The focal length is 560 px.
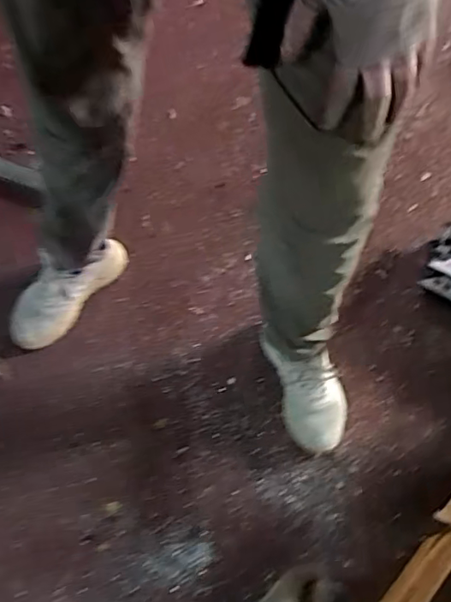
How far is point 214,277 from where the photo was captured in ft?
4.012

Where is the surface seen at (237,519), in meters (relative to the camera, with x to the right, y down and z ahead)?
(0.022, 0.408, 0.985)

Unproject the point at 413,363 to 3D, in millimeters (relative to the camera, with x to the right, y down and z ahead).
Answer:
(373, 134, 1133)

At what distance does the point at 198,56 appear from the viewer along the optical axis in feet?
5.115

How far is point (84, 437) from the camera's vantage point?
1.049m

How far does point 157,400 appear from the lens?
3.598 feet

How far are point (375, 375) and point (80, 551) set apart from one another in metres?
0.663

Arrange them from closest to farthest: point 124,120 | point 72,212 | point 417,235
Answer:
point 124,120
point 72,212
point 417,235

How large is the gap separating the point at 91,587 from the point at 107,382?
396mm

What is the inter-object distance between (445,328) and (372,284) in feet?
0.557

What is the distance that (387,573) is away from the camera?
938 millimetres

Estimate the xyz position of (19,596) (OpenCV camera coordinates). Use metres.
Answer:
(-0.376, 0.536, 0.921)

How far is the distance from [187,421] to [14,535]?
388mm

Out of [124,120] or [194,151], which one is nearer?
[124,120]

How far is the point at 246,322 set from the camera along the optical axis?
1180 millimetres

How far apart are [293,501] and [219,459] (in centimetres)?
16.0

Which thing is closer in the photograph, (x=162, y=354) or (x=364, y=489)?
(x=364, y=489)

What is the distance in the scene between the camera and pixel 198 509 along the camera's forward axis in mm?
994

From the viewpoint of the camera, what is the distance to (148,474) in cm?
102.1

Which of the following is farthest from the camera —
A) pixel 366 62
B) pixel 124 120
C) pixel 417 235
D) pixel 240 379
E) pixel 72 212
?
pixel 417 235

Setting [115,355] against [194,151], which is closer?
[115,355]

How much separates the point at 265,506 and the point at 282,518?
0.125 ft

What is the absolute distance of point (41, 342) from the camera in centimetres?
113.2
